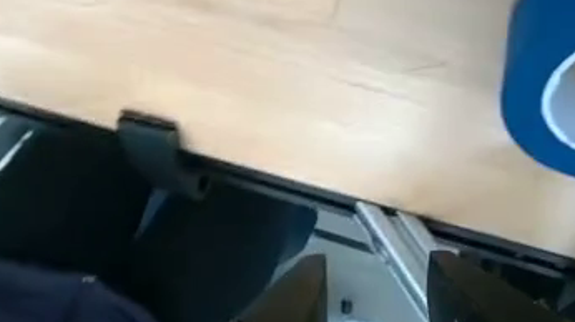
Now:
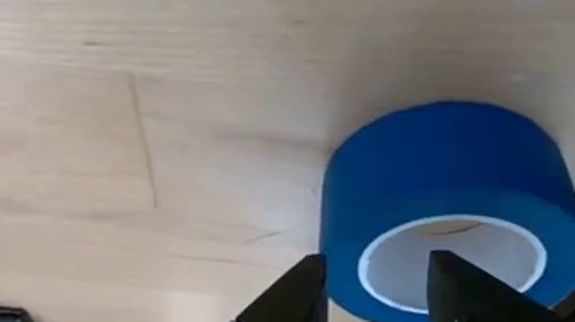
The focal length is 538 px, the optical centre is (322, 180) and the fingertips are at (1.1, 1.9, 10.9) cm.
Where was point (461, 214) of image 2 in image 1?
out of view
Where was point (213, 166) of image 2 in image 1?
out of view
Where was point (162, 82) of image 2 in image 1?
out of view
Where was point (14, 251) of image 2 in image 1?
[184, 55]
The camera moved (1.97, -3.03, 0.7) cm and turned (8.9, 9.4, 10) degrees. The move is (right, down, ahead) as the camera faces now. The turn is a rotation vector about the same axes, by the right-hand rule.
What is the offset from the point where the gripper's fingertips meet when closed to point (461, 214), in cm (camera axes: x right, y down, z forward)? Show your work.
In image 1: out of view, so can't triangulate
Depth by eye ≈ 10.4 cm
Right of the camera = (x - centre x) · depth / focal length = (461 - 322) · 10.4 / 538 = 2.7 cm
Down from the camera = (y - centre y) · depth / focal length = (214 - 180) · 10.4 / 538 = 0.7 cm
From the fingertips = (right, down, depth) - fingertips = (2.7, 0.7, 10.4) - (1.1, 1.9, 10.9) = (1.6, -1.2, -0.5) cm
Between the fingers? maybe
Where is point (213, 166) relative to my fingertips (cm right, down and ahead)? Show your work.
In image 1: out of view, so can't triangulate
Depth by eye ≈ 14.7 cm
Right of the camera = (x - centre x) · depth / focal length = (213 - 322) · 14.7 / 538 = -3.0 cm
Down from the camera = (y - centre y) · depth / focal length = (166 - 180) · 14.7 / 538 = -0.4 cm
From the fingertips = (right, down, depth) - fingertips = (-3.0, -0.4, 14.7) - (1.1, 1.9, 10.9) = (-4.1, -2.3, 3.8) cm
Between the fingers? no
